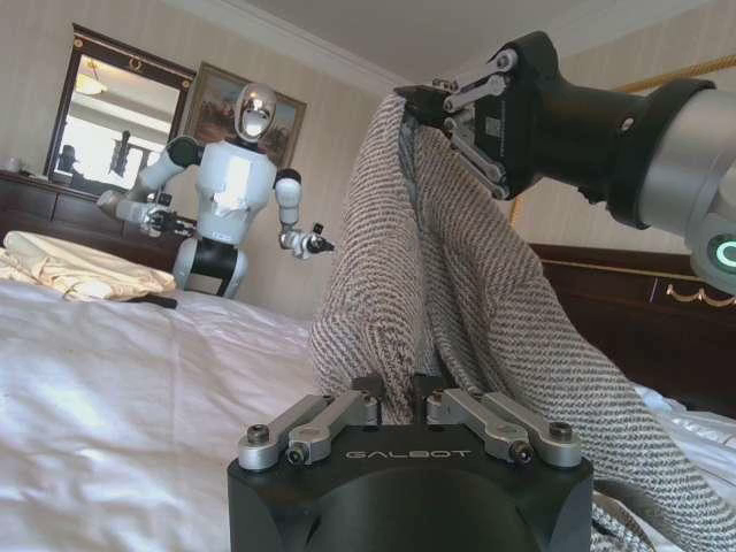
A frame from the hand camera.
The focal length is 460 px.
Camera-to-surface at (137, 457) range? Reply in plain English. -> The distance between the lens and the surface at (137, 457) is 1.5ft.
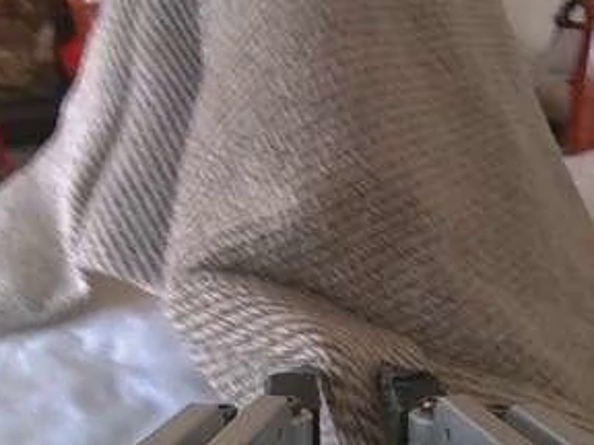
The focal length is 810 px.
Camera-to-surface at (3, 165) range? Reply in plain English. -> The distance between the lens and the surface at (3, 165) is 10.3ft.
